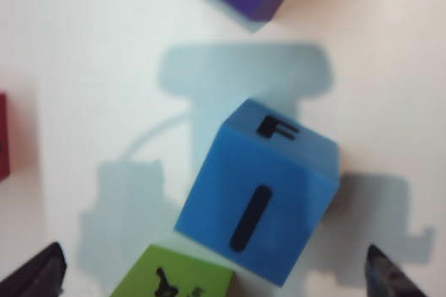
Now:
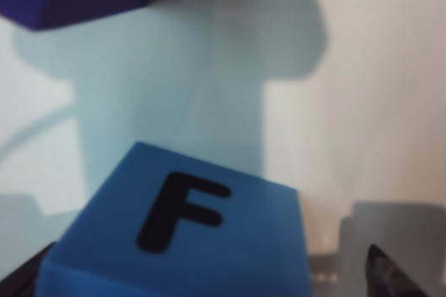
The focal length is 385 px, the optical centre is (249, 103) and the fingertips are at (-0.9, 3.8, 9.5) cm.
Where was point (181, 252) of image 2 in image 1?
[277, 142]
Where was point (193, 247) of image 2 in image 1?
[282, 142]
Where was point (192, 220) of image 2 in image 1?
[280, 134]
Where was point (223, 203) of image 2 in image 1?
[295, 134]
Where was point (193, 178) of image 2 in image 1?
[279, 120]
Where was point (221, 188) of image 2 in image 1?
[294, 128]
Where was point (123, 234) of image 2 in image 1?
[251, 127]
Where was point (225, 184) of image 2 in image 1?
[296, 128]
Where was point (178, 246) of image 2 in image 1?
[275, 140]
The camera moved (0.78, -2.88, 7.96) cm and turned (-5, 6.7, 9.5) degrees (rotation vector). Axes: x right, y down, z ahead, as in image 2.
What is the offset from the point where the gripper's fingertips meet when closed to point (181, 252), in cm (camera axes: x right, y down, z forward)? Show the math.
In image 1: (277, 142)
Lens distortion: small
Without the rotation = (277, 142) rotated by (5, -6.7, -9.5) degrees = (235, 107)
Disparity in y = 107 - 252 = -145 px
Pixels from centre = 107 - 103 = 4 px
Depth = (focal length * move down - pixels from centre * move ahead) / disparity = (385 * (-2.88) - 4 * 7.96) / (-145) = (-1108.8 - 31.84) / (-145) = -1140.64 / (-145) = 7.9 cm
Right of the camera = (x - centre x) * depth / focal length = (181 - 249) * 7.9 / 385 = -1.4 cm
Down from the camera = (y - centre y) * depth / focal length = (252 - 103) * 7.9 / 385 = 3.1 cm
From the fingertips = (right, down, depth) - fingertips = (-1.4, 3.1, 7.9) - (-0.9, 3.8, 9.5) = (-0.5, -0.7, -1.6) cm
Between the fingers? maybe
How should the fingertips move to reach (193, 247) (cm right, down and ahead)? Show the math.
In image 1: (282, 142)
Lens distortion: small
Without the rotation = (282, 142) rotated by (5, -6.7, -9.5) degrees = (240, 106)
Disparity in y = 106 - 247 = -141 px
Pixels from centre = 106 - 103 = 3 px
Depth = (focal length * move down - pixels from centre * move ahead) / disparity = (385 * (-2.88) - 3 * 7.96) / (-141) = (-1108.8 - 23.88) / (-141) = -1132.68 / (-141) = 8.0 cm
Right of the camera = (x - centre x) * depth / focal length = (193 - 249) * 8.0 / 385 = -1.2 cm
Down from the camera = (y - centre y) * depth / focal length = (247 - 103) * 8.0 / 385 = 3.0 cm
From the fingertips = (right, down, depth) - fingertips = (-1.2, 3.0, 8.0) - (-0.9, 3.8, 9.5) = (-0.3, -0.8, -1.5) cm
Between the fingers? maybe
